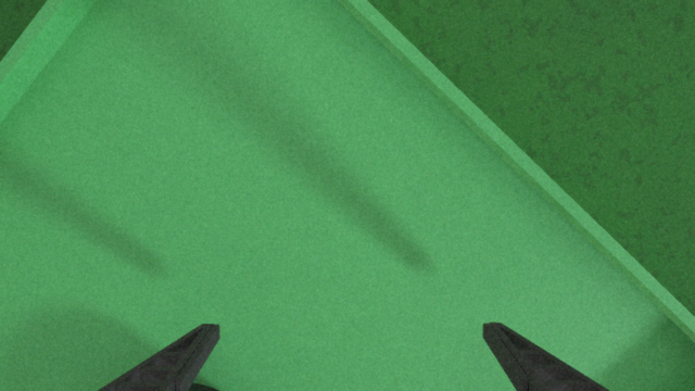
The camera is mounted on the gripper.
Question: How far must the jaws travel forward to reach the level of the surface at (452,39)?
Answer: 1.3 centimetres

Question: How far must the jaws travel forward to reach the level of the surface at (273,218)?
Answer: 1.1 centimetres

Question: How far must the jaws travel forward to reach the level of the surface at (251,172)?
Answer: 1.0 centimetres

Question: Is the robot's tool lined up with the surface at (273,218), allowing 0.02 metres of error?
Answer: nope

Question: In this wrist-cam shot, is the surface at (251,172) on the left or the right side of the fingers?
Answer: left

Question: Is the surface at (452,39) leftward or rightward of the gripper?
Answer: right

